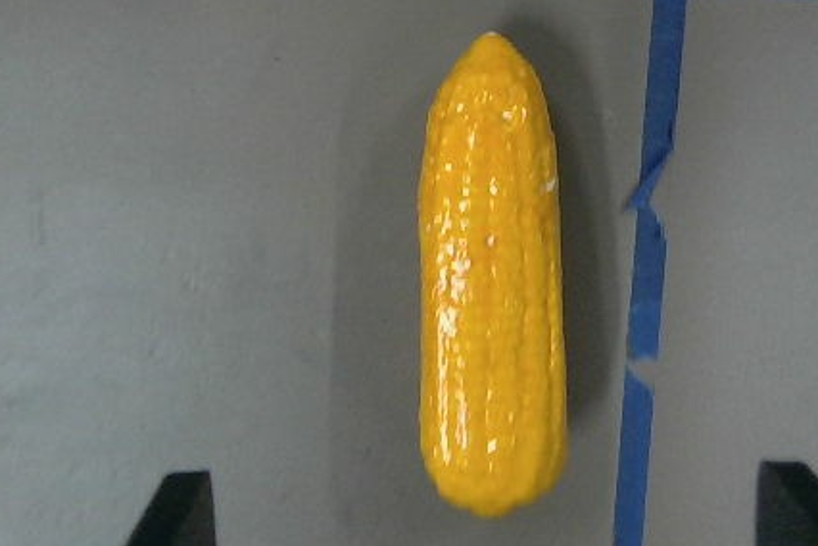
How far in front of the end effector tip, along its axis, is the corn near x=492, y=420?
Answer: roughly 0.070 metres
